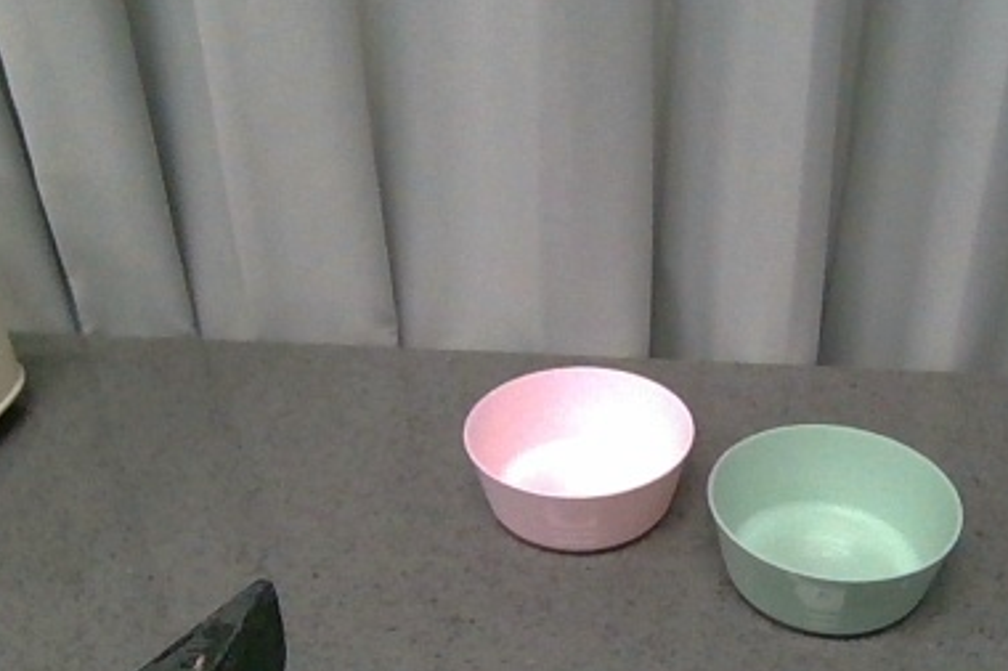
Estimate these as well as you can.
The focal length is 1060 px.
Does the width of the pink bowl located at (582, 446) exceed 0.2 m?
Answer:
no
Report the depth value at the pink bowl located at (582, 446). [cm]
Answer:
60.8 cm
